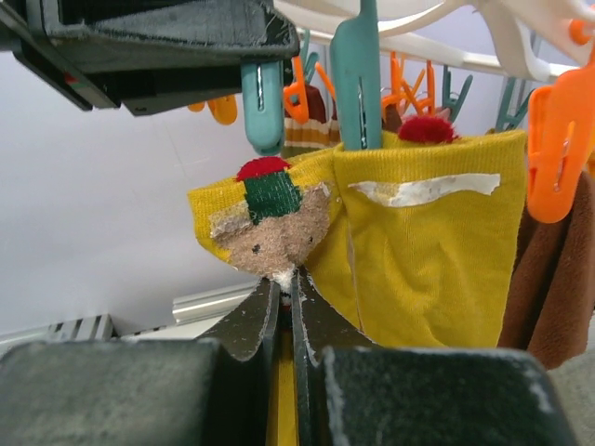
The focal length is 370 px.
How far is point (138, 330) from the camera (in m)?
0.627
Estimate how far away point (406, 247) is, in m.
0.135
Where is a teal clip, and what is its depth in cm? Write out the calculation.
Position in the image: (262, 116)
Edge pixels: (243, 109), (282, 107)
Size in the image = √((282 − 243)² + (109 − 107)²) = 39 px
Physical size ≈ 1.5 cm
Distance = focal length × physical size ÷ size in the image = 370 × 1.5 ÷ 39 = 14.2 cm
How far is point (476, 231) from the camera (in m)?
0.135
